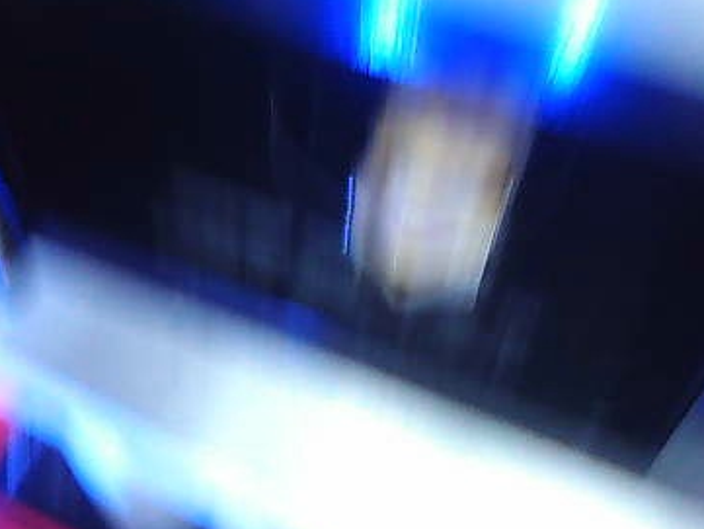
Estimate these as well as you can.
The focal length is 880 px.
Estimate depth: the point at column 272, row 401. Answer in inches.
16.2
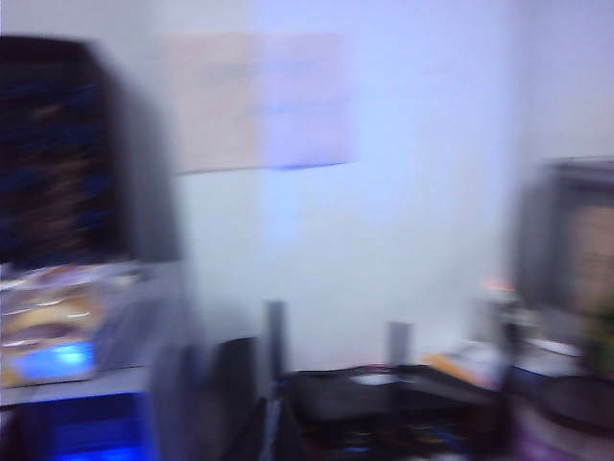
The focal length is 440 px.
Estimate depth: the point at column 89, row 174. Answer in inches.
30.1
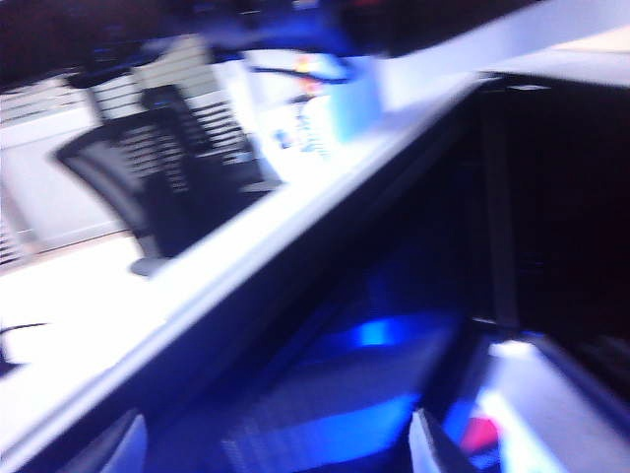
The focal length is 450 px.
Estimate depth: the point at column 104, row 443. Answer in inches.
3.2
